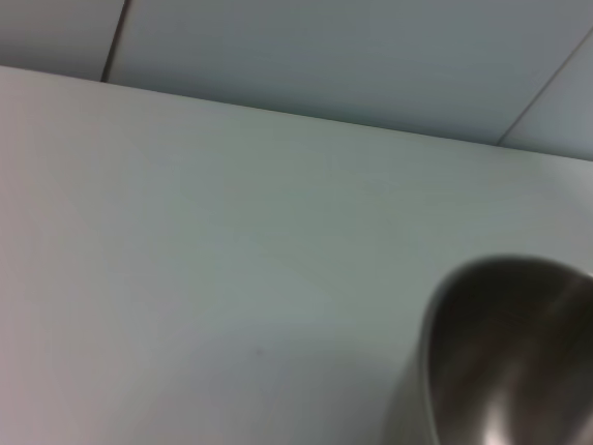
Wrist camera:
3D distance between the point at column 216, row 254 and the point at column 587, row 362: 19 cm
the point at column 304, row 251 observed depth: 37 cm
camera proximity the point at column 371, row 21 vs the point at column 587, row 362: the point at column 587, row 362
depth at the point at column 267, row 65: 44 cm
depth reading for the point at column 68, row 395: 24 cm
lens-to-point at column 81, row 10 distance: 37 cm
